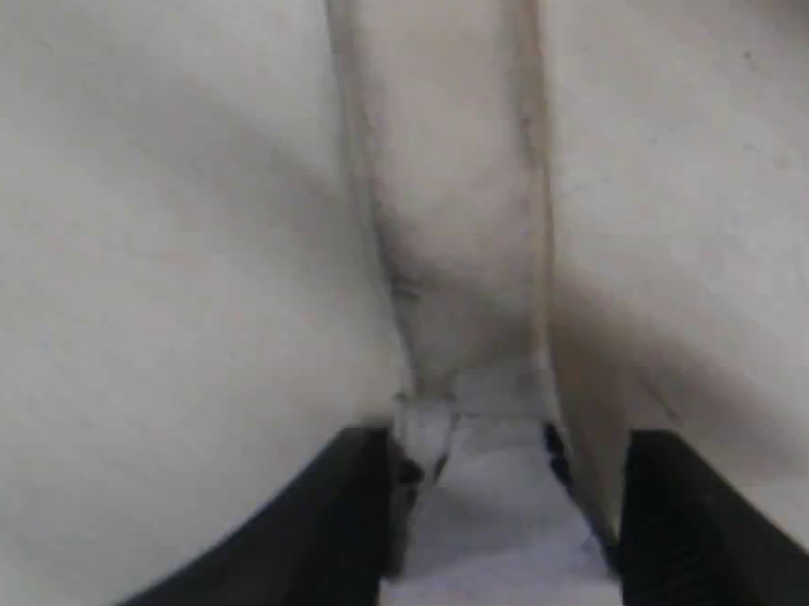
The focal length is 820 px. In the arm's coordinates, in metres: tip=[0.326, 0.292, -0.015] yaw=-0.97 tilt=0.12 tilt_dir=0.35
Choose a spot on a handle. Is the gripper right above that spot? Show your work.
Handle: pixel (457, 202)
Going straight down, the gripper lands at: (508, 492)
Error right in the picture ≈ -0.007 m
Error up in the picture ≈ 0.043 m
Picture right, in the arm's axes = (cos(yaw), sin(yaw)) = (cos(-0.97), sin(-0.97)) = (0.565, -0.825)
Picture up, in the arm's axes = (-sin(yaw), cos(yaw)) = (0.825, 0.565)
Move = error right × picture right + error up × picture up = -0.007 × (0.565, -0.825) + 0.043 × (0.825, 0.565) = (0.032, 0.030) m
Goal = tip + move = (0.326, 0.292) + (0.032, 0.030) = (0.358, 0.322) m
Length of the move = √(0.032² + 0.030²) = 0.044 m
Lined up (within 0.02 m)? 0.044 ≥ 0.02, so no
